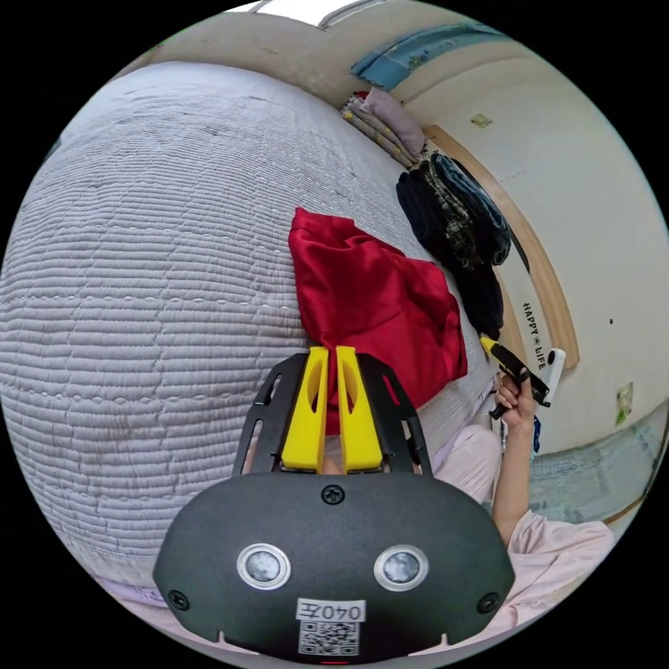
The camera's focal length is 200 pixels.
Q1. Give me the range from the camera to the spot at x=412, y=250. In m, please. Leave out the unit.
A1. 0.566

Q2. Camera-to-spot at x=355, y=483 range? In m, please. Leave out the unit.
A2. 0.048

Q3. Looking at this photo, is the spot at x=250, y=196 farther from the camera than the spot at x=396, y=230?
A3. no

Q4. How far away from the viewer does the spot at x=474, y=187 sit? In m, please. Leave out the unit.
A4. 0.510

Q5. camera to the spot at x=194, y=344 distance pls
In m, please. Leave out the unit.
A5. 0.136

